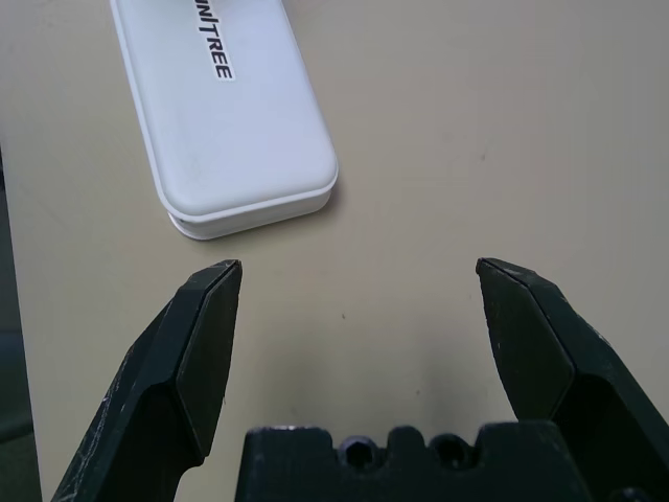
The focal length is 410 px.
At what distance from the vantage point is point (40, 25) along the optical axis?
22.8cm

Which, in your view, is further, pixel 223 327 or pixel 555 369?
pixel 223 327

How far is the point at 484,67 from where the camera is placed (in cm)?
26.8

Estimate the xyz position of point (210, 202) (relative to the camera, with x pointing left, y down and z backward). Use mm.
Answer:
(56, -23, -196)

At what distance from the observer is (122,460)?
65 mm

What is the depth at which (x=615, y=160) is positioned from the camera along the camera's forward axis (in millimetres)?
264

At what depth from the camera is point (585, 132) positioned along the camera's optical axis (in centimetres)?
26.7

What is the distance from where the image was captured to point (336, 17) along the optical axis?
0.261 metres

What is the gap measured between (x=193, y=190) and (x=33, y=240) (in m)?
0.081

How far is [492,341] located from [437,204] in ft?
0.452

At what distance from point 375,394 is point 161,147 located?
0.159 metres

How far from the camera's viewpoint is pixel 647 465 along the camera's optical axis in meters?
0.066

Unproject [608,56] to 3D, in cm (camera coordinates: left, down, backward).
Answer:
(-19.8, -13.6, -28.8)

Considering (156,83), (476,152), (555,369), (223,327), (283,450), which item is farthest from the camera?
(476,152)

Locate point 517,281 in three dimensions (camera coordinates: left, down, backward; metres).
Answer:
(-0.047, 0.008, -0.101)

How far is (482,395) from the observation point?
8.29 inches

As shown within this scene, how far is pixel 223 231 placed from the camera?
0.689ft

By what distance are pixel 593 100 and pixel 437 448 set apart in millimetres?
298

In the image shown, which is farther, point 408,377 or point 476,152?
point 476,152

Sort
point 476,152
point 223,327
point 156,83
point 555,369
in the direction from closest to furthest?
point 555,369
point 223,327
point 156,83
point 476,152

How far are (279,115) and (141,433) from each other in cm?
17.8

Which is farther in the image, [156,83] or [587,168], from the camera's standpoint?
[587,168]

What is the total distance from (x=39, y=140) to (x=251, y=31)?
12.6cm
